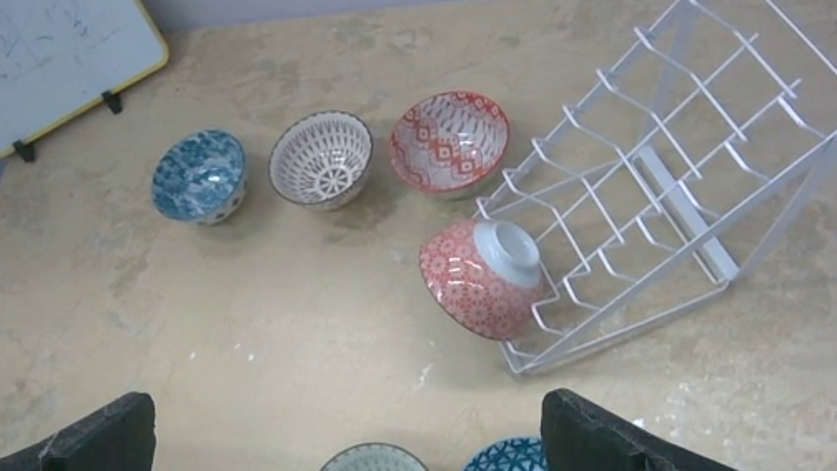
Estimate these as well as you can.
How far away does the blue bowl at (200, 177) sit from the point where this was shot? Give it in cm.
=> Roughly 77 cm.
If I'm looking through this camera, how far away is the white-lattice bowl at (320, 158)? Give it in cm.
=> Roughly 72 cm.
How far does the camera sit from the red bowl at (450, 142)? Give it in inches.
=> Roughly 27 in.
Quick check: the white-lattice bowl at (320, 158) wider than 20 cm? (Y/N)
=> N.
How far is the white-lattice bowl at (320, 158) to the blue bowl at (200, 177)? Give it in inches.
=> Roughly 6 in.
